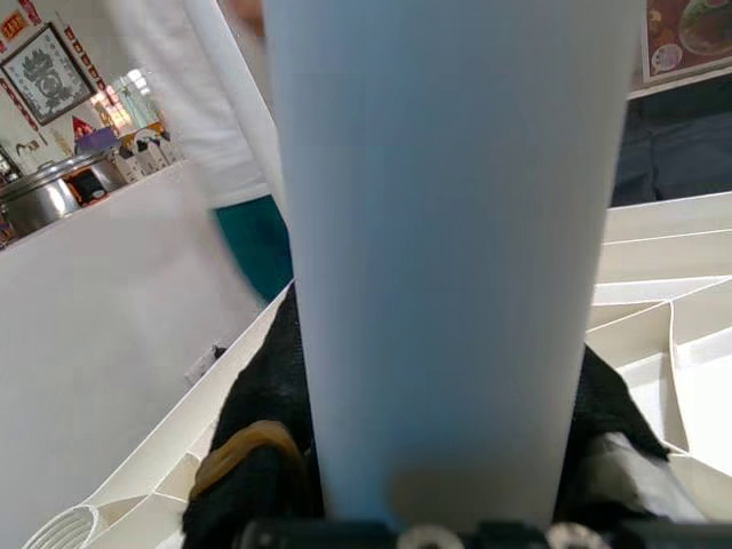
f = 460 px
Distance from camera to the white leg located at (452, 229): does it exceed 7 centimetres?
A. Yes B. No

B

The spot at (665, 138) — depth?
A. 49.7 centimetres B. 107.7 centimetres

A

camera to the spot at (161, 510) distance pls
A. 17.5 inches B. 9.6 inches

B

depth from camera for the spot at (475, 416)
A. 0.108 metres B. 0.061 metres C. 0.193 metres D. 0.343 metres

B

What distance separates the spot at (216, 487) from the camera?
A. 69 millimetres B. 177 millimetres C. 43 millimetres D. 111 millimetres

A

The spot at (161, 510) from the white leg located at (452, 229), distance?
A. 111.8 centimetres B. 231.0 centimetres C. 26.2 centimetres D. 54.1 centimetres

C

